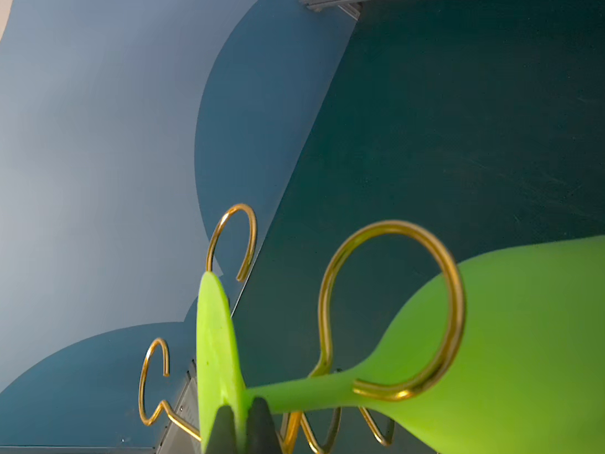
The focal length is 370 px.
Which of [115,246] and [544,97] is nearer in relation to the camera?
[544,97]

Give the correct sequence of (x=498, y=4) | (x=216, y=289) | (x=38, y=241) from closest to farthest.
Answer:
(x=216, y=289)
(x=498, y=4)
(x=38, y=241)

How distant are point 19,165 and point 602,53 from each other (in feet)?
2.383

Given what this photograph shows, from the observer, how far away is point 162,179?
0.648 metres

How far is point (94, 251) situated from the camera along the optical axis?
0.629 m

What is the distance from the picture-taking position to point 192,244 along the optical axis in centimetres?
72.9

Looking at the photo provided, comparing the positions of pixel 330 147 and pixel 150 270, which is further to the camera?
pixel 150 270

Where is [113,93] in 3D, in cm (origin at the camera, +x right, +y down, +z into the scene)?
(-30.9, -20.5, 55.4)

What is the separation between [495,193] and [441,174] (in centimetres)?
6.6

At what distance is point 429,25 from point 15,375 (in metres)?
0.893

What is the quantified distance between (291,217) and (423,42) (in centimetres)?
31.9

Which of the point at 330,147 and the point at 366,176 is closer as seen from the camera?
the point at 366,176

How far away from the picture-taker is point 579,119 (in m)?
0.388

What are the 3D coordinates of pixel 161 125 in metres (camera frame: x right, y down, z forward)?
(-0.249, -0.167, 0.613)

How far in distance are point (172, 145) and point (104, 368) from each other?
18.14 inches

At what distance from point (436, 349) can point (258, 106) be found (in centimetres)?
64.5

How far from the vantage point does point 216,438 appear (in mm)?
81

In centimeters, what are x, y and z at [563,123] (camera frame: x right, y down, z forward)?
(23.7, -9.2, 39.7)

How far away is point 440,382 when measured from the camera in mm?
114

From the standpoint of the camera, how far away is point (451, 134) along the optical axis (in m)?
0.483

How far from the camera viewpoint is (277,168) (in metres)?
0.769

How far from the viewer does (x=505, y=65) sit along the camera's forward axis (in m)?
0.452

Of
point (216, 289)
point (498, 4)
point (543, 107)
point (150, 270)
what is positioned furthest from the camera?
point (150, 270)
